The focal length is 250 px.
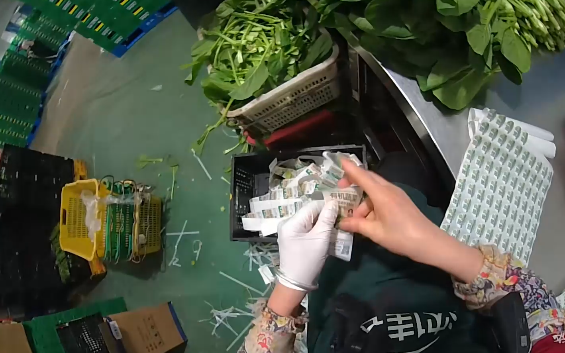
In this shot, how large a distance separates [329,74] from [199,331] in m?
1.541

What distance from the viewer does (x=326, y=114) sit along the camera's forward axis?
96.9 cm

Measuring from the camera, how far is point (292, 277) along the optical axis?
260 millimetres

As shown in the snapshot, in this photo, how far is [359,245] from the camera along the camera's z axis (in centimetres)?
38.4

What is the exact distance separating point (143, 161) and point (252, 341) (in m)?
1.686

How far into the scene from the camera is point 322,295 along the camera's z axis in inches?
14.28

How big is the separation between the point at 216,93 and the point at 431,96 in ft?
1.970

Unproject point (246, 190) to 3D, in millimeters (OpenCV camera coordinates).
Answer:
(-179, 69, 1220)

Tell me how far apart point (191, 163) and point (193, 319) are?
0.994 metres

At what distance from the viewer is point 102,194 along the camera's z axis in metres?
1.013

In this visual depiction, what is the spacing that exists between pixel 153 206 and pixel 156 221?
0.331 feet

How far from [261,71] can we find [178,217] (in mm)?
1066

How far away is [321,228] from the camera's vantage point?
10.58 inches

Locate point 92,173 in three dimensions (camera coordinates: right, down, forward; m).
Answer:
(-1.913, -0.100, 1.910)

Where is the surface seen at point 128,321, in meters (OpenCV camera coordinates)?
(-0.874, 0.767, 0.975)

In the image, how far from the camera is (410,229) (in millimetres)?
222

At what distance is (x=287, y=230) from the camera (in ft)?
0.874

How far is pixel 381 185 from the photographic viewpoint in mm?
254
